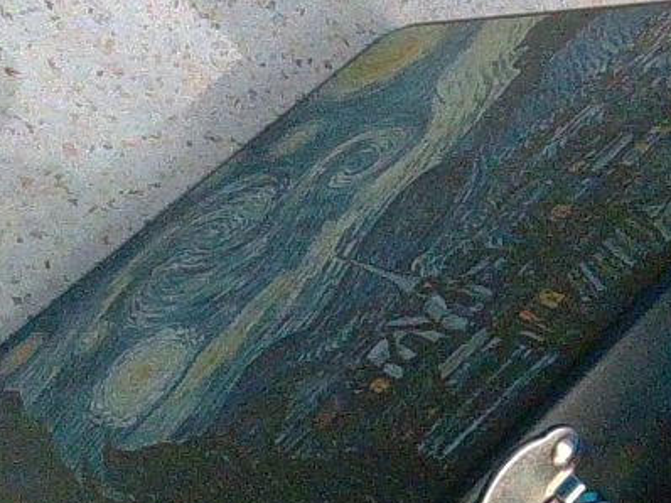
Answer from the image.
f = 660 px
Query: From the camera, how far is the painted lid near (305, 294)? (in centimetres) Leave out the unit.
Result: 14.4
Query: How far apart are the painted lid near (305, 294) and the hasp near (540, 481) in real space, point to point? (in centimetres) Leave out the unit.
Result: 6.6
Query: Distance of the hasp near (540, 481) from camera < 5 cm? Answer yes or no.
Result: no
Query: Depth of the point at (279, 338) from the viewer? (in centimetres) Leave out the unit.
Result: 13.7
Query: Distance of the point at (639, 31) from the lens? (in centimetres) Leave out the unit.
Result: 15.6
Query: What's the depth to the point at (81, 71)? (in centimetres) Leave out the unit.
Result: 22.0
